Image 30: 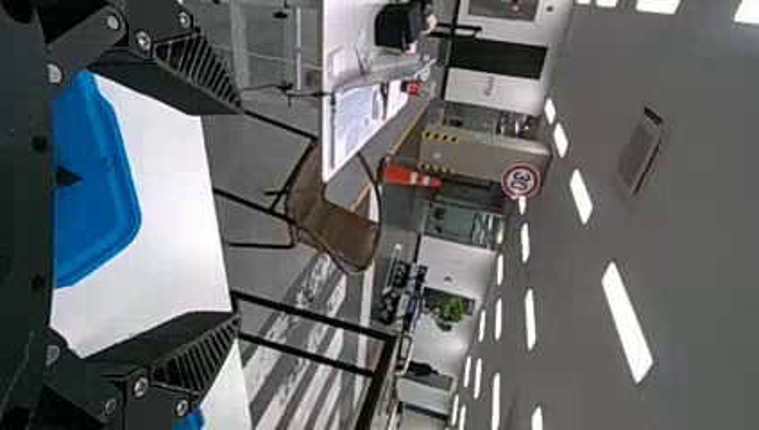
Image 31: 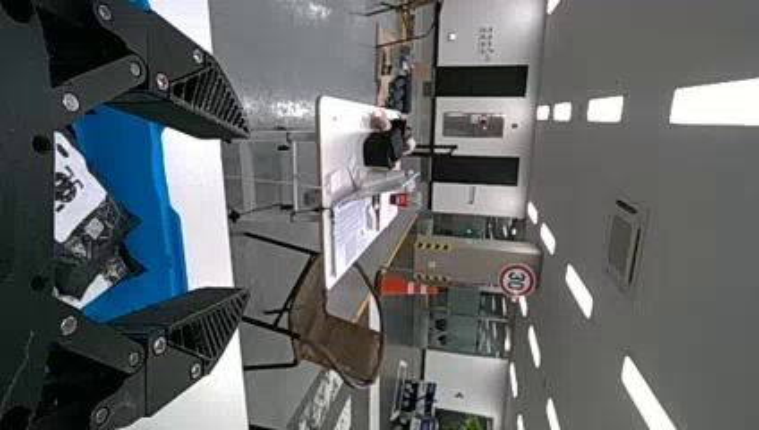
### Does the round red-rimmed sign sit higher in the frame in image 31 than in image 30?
no

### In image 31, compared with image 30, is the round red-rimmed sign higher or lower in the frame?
lower

